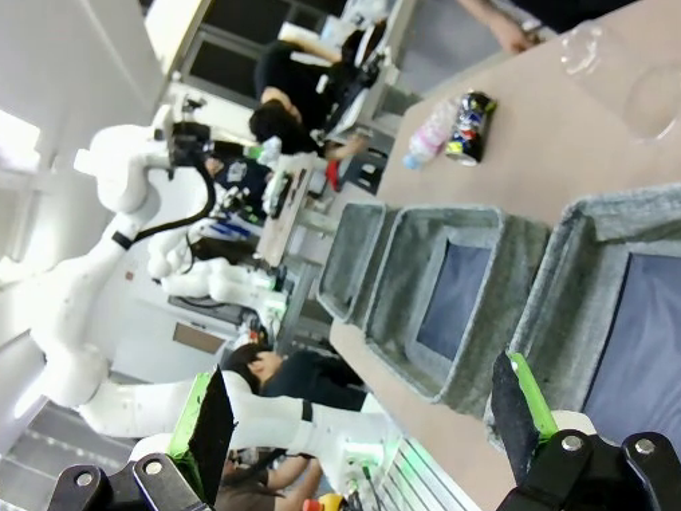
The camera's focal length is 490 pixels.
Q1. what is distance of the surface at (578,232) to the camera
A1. 39.3 centimeters

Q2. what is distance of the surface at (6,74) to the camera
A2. 214.1 centimeters

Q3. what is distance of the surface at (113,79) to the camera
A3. 390.7 centimeters

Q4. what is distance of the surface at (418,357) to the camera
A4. 69.6 centimeters

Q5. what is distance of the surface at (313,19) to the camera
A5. 547.6 centimeters

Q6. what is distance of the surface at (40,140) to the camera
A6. 289.4 centimeters

